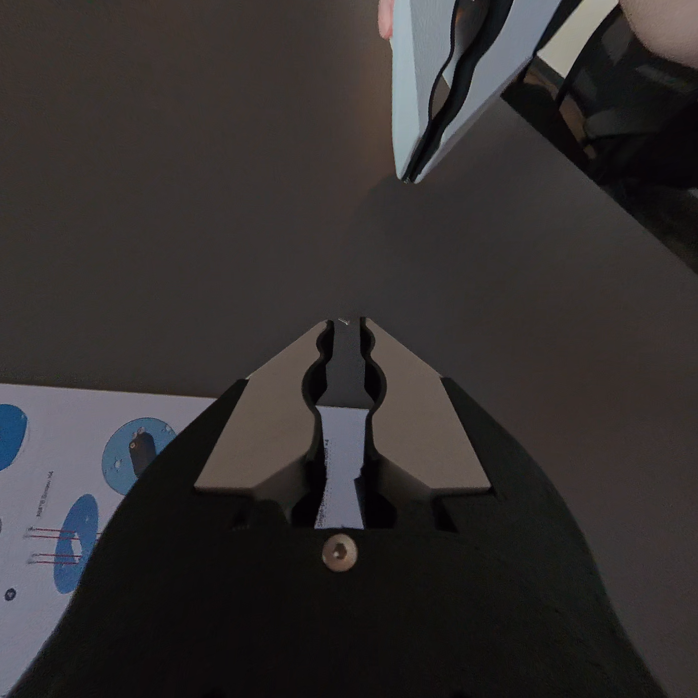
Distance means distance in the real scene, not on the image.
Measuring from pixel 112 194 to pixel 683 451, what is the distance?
386 mm

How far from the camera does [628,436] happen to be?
0.551ft

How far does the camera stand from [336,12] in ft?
0.80

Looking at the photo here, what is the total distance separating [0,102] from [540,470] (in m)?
0.39

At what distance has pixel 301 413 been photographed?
83 millimetres

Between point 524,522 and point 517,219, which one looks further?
point 517,219

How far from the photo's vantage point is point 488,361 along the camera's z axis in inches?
6.95

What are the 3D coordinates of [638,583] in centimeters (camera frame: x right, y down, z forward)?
(14.9, 12.0, 15.0)

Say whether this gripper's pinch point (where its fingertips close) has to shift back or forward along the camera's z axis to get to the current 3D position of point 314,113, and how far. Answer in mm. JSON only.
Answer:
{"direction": "forward", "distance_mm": 65}

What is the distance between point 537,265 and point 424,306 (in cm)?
8.2

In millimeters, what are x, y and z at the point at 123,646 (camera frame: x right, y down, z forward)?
(-31, 41, 41)

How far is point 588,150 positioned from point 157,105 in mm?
1775

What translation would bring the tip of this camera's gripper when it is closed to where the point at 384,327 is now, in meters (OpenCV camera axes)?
(0.022, 0.001, 0.027)

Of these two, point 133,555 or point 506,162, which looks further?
point 506,162

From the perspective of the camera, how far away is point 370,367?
0.10m

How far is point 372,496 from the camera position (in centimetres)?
15.6

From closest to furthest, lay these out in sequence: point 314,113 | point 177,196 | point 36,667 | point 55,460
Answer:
point 36,667 < point 55,460 < point 177,196 < point 314,113

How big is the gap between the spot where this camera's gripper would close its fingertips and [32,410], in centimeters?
18.2

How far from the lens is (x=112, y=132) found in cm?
20.9

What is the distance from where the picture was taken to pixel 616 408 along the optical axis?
0.563ft

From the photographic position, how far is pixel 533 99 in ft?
3.71

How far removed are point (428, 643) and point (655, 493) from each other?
0.20 metres

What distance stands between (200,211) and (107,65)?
0.502 ft

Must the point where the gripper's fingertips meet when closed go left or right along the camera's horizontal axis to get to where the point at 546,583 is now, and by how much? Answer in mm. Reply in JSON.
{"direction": "right", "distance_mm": 34}

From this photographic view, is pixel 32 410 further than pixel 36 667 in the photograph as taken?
Yes

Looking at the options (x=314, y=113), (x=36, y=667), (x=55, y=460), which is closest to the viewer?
(x=36, y=667)

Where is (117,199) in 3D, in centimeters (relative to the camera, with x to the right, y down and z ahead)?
(-15.5, -10.0, 19.6)
